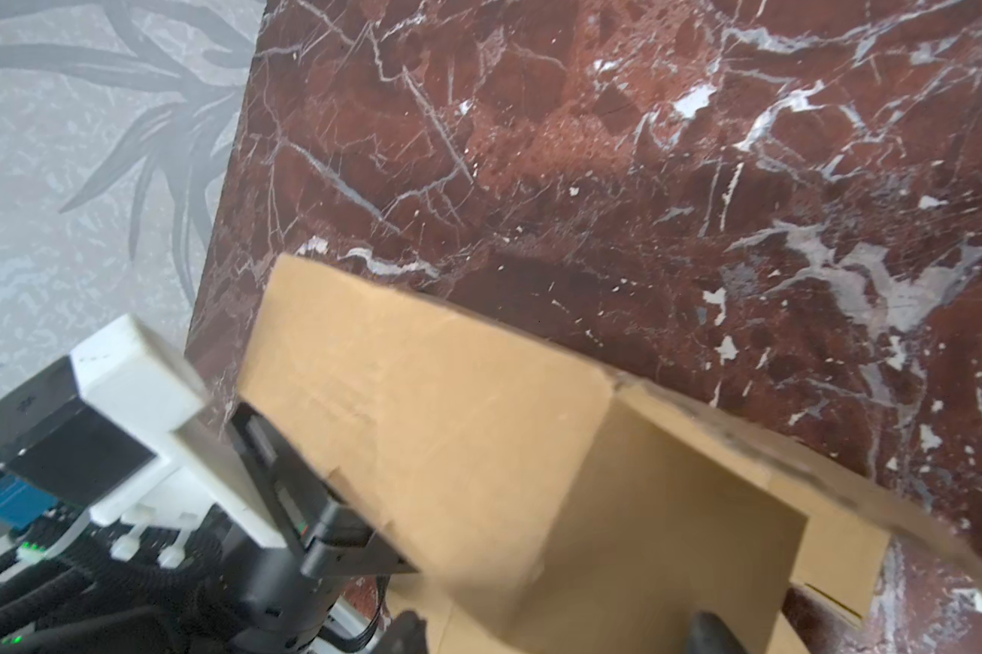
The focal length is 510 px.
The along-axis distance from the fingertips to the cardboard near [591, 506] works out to 8 millimeters.
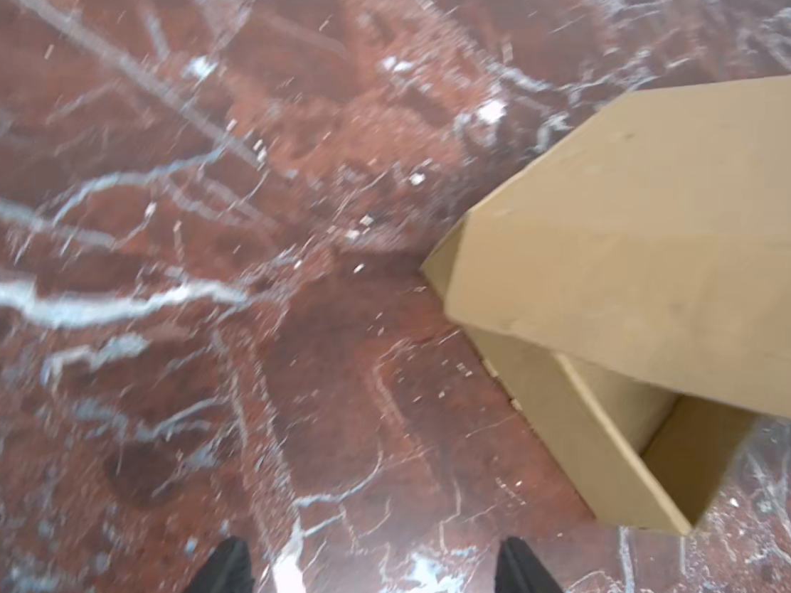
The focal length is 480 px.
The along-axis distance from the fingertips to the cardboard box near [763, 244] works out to 55 millimeters.
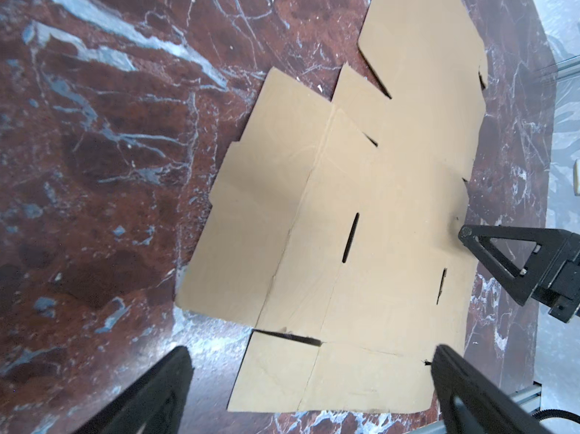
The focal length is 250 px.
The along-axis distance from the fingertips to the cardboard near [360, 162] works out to 145 millimeters.
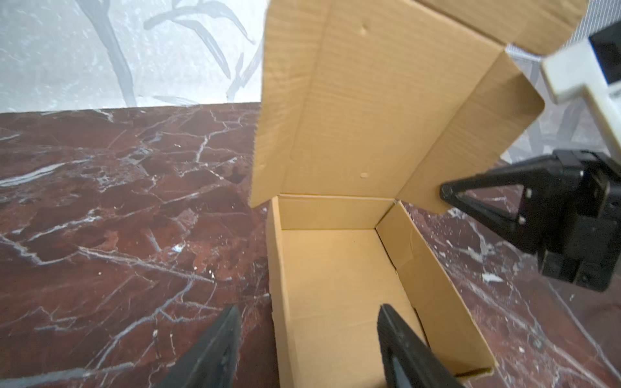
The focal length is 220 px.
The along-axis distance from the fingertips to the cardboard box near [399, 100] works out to 113 millimeters.
